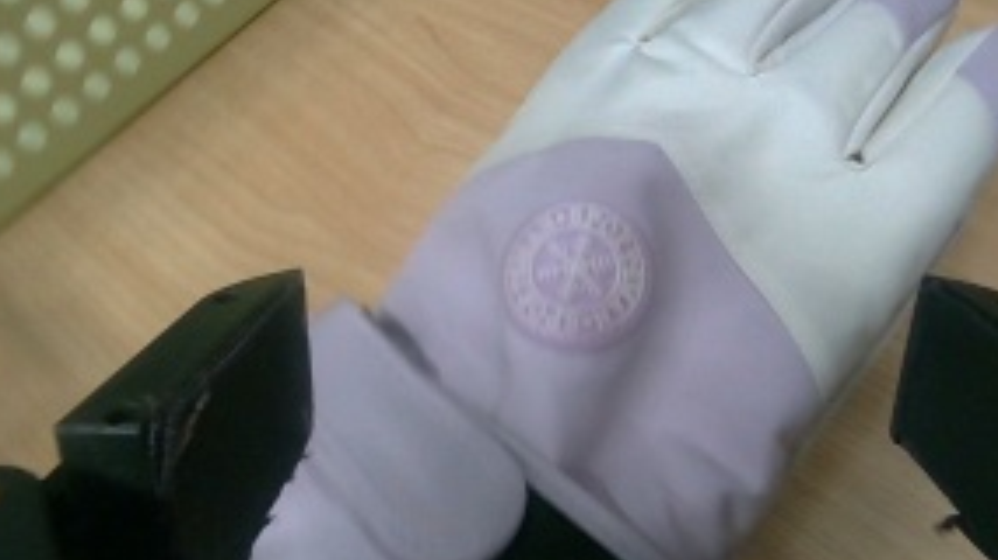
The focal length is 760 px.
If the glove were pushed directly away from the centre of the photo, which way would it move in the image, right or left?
Right

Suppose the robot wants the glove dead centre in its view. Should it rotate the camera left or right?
Right

